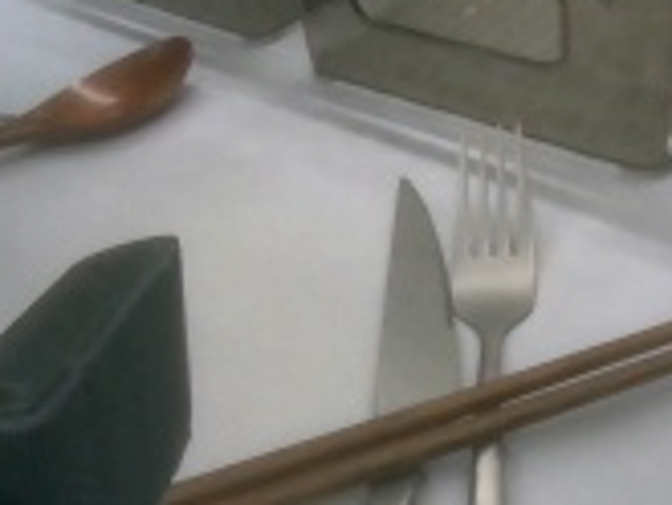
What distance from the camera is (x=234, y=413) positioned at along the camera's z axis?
0.231 metres

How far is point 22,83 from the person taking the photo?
385 millimetres

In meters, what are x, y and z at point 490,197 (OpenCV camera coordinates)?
(0.050, -0.018, 0.279)

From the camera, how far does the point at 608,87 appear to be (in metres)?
0.258

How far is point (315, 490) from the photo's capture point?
198 mm

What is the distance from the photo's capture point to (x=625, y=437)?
20.5cm

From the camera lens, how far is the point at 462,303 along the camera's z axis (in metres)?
0.244

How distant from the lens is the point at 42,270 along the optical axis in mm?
288

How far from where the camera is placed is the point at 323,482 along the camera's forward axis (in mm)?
198

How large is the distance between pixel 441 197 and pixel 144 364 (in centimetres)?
20.4

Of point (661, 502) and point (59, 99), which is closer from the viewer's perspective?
point (661, 502)

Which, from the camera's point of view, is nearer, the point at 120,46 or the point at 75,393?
the point at 75,393

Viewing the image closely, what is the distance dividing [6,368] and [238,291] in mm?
192

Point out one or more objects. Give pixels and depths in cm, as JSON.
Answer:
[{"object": "chopsticks", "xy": [454, 417], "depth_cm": 20.4}]

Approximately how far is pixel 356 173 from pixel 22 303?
4.45 inches

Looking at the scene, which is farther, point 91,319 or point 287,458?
point 287,458

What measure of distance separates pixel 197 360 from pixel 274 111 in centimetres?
12.2

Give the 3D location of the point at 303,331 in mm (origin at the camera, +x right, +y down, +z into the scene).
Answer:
(-9, 22, 249)
